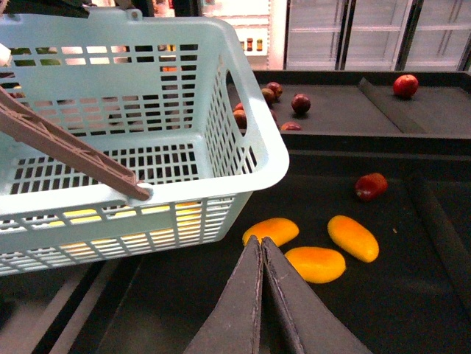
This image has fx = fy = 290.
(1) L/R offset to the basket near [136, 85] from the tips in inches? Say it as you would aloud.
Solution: left six inches
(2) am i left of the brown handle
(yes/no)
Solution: no
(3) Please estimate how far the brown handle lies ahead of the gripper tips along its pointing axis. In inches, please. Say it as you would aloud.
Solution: four inches
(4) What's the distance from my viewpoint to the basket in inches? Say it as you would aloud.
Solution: seventeen inches
